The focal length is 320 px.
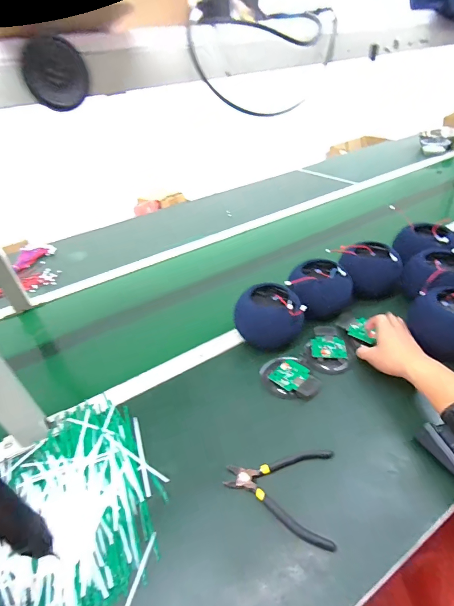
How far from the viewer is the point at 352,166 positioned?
175.4cm

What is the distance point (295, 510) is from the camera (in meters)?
0.463

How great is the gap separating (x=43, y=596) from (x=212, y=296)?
0.881 meters

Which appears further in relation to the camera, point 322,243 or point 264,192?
point 264,192

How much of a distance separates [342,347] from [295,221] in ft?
1.905

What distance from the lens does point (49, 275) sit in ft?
3.169

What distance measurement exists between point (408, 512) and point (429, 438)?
0.351 ft

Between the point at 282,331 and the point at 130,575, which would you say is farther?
the point at 282,331

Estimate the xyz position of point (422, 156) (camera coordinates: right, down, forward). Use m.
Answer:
(1.003, -0.752, 1.628)

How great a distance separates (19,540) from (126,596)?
6.04 inches

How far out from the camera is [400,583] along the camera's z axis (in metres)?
0.593

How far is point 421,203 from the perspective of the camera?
59.68 inches

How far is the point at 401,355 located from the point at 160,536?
0.415 metres

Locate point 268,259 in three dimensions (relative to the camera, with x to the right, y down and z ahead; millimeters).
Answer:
(146, -152, 1122)

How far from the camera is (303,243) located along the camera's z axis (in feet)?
3.535

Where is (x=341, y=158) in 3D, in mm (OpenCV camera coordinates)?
(633, -794, 1753)

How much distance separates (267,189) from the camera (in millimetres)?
1263

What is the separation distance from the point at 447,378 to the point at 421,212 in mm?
1367

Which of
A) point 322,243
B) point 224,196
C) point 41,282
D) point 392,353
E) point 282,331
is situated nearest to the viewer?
point 392,353

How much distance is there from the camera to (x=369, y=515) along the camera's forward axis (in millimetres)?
452

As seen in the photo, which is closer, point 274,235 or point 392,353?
point 392,353

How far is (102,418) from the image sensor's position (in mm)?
537

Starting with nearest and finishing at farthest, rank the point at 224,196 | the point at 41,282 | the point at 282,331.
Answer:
the point at 282,331 → the point at 41,282 → the point at 224,196
